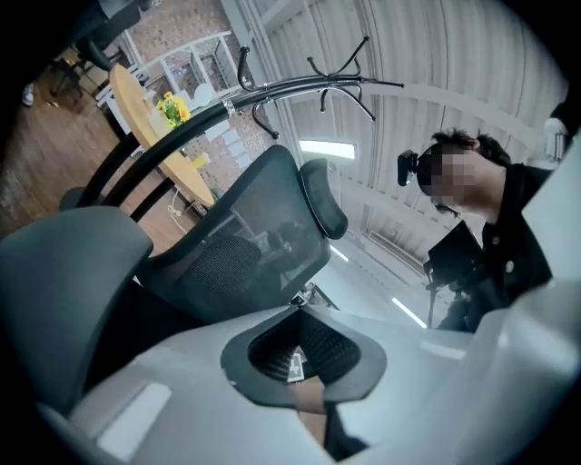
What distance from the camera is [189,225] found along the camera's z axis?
1.733 m

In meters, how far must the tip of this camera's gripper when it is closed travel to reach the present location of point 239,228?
0.263

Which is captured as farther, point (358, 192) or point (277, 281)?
point (358, 192)

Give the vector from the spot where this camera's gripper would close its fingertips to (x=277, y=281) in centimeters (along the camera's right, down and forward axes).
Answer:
(-6.4, 9.9, 32.3)

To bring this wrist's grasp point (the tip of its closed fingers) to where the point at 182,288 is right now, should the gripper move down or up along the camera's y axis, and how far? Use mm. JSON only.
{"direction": "down", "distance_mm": 75}

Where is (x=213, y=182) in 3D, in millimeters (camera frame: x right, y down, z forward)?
(-1505, -983, 2250)

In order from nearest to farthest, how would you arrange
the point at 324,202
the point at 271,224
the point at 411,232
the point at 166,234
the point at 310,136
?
1. the point at 271,224
2. the point at 324,202
3. the point at 166,234
4. the point at 411,232
5. the point at 310,136

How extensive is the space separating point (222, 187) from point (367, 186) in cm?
266.9

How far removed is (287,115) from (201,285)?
2955 mm

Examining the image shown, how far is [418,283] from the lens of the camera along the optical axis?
6.185 feet

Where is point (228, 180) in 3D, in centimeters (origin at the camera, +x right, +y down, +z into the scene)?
(-128.3, -105.8, 240.6)

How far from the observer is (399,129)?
3.837ft

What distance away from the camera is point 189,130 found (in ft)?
0.713

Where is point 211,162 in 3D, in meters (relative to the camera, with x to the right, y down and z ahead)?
(-1.489, -1.299, 2.059)

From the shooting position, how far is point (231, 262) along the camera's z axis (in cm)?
32.4

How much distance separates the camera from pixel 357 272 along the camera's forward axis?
11.821ft

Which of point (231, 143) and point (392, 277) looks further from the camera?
point (392, 277)

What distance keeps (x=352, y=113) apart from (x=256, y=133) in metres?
1.771

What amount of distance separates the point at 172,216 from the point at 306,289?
3119mm

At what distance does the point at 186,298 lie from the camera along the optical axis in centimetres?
27.2

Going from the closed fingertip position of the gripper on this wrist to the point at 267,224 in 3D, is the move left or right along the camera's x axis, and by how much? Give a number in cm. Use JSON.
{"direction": "left", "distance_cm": 8.3}

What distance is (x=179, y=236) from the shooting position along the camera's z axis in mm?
1350

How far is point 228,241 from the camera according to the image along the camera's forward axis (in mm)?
307

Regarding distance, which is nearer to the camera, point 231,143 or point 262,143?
point 231,143

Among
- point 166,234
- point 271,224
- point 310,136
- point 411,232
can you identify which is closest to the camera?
point 271,224

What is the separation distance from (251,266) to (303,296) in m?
3.075

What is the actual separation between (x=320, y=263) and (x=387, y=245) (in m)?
2.397
